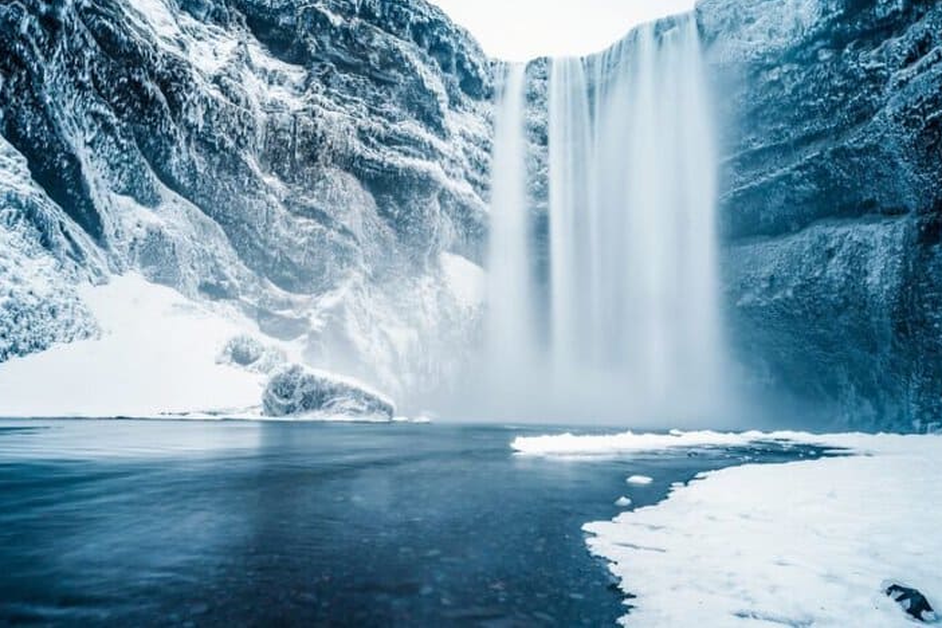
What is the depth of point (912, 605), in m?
3.447
